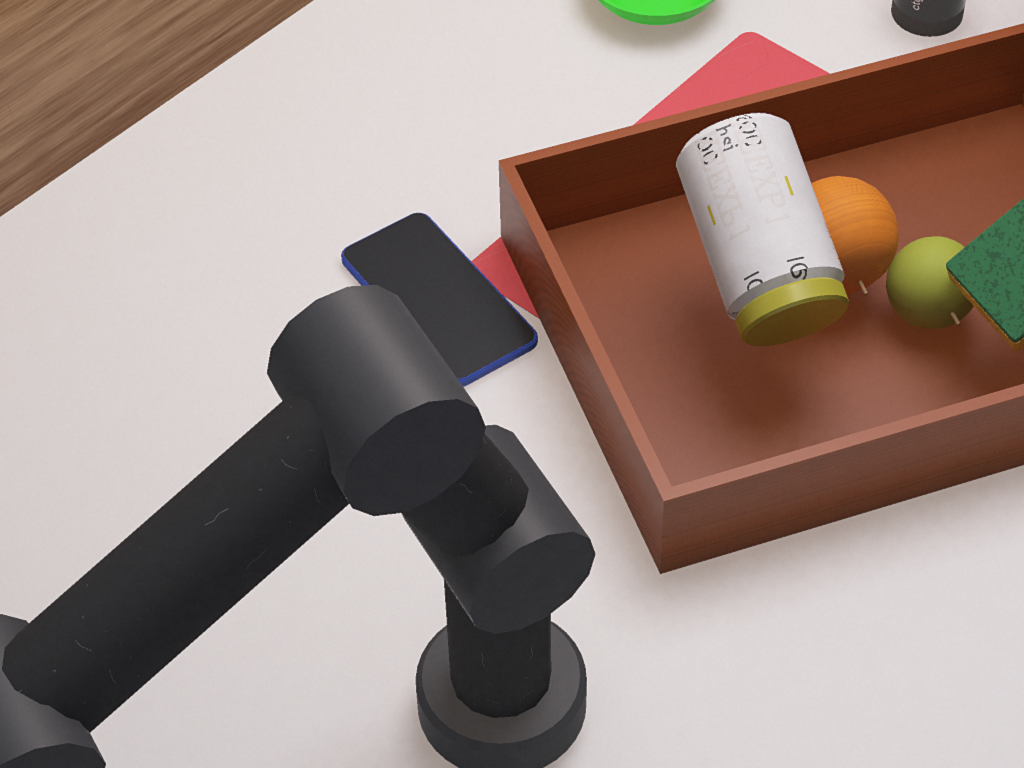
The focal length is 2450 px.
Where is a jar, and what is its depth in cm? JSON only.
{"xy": [762, 229], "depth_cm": 150.9}
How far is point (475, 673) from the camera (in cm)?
137.1
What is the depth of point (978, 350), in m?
1.609
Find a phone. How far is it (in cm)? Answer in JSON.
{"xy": [443, 295], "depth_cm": 164.2}
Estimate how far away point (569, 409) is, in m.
1.588
